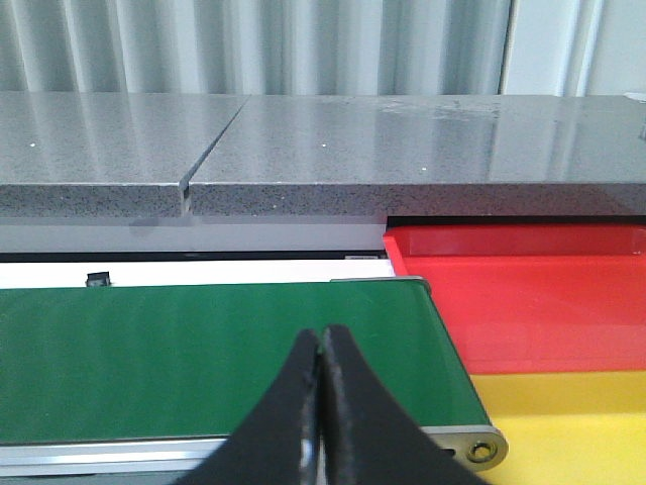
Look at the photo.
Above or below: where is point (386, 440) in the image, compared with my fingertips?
below
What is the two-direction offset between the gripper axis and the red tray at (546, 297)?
right 21.7 cm / down 16.3 cm
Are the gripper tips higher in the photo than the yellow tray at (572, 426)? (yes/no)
yes
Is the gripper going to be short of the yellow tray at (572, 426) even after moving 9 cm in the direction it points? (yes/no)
yes
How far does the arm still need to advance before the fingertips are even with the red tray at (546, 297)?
34.2 cm
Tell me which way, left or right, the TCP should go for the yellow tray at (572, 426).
right
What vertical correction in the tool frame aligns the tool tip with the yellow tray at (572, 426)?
down 17.4 cm
